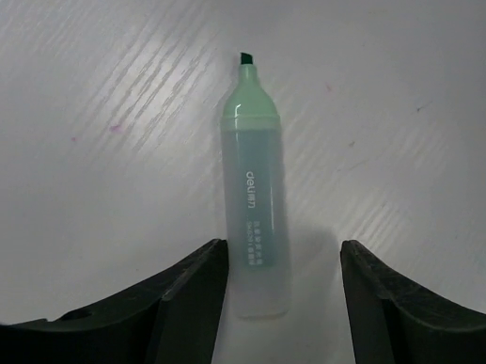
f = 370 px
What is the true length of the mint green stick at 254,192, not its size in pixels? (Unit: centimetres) 10.8 cm
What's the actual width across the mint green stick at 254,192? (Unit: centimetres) 2.4 cm
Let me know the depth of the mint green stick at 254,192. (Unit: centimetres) 14.3 cm
